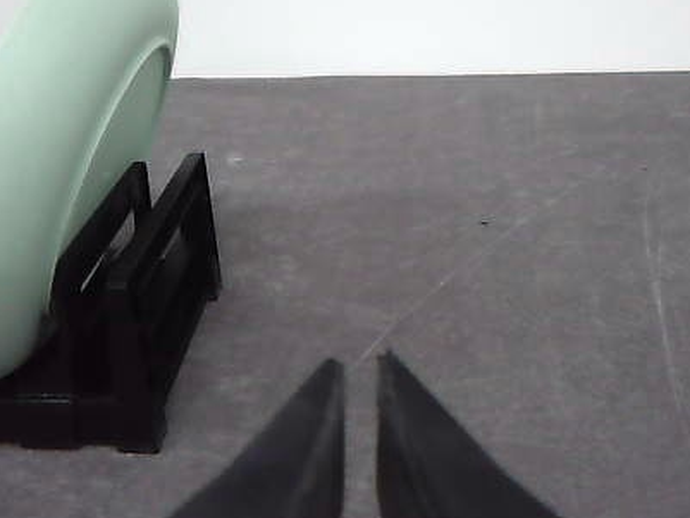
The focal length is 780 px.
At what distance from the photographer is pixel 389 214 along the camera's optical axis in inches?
18.85

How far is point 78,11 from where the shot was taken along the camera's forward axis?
0.241 metres

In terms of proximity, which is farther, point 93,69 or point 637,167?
point 637,167

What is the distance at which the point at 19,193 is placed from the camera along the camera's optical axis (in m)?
0.237

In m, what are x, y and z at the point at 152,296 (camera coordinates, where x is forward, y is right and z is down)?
(0.323, -0.079, 0.015)

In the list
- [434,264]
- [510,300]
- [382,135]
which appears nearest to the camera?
[510,300]

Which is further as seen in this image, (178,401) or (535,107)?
(535,107)

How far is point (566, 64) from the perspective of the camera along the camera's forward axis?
698mm

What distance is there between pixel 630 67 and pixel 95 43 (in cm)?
57.4

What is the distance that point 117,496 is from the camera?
11.67 inches

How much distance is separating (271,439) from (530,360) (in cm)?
27.3

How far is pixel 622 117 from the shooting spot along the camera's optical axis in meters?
0.602

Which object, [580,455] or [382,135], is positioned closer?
[580,455]

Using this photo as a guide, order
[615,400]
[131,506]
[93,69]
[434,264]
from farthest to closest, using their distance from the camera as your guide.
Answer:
[434,264]
[615,400]
[131,506]
[93,69]

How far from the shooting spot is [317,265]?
16.91 inches

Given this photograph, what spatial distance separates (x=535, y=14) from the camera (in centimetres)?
67.7

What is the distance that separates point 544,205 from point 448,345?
15.6 centimetres

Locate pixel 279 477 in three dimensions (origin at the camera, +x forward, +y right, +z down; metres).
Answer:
(0.088, -0.007, 0.024)

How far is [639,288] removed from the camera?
1.310 feet

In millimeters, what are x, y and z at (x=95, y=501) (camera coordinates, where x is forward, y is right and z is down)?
(295, -91, 88)

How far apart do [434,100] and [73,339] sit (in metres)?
0.427

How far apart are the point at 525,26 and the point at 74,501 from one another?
553 mm

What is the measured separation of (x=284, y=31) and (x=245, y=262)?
13.22 inches
